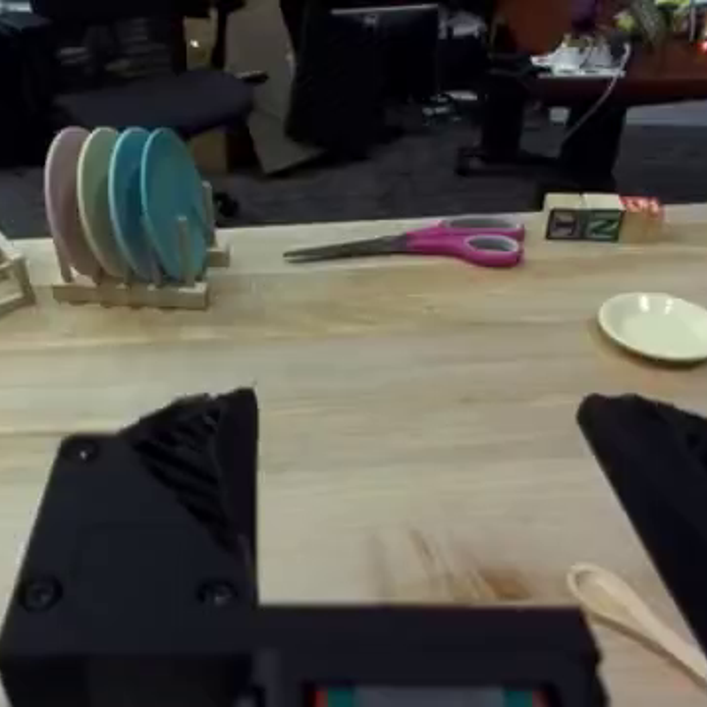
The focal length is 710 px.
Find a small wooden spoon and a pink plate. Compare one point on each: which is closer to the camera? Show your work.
Small wooden spoon: pixel (611, 601), depth: about 33.4 cm
Pink plate: pixel (65, 146), depth: about 52.3 cm
Depths: 33.4 < 52.3
Answer: small wooden spoon
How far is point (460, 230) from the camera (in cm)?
61.2
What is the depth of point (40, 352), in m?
0.521
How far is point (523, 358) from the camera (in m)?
0.485
